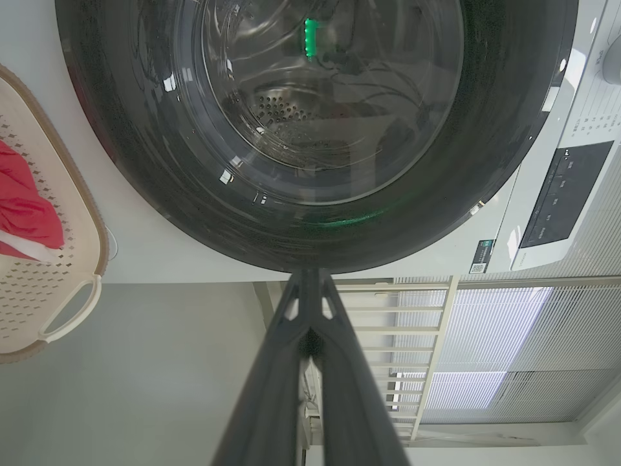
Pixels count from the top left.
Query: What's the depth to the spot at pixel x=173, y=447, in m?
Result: 0.91 m
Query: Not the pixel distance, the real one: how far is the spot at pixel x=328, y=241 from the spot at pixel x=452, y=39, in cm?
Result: 28 cm
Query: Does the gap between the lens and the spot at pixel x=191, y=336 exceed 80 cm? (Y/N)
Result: Y
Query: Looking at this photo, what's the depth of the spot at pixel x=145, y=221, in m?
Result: 0.46 m
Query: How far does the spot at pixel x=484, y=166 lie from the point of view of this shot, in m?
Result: 0.35 m
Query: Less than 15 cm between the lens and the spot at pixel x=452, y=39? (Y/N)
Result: N
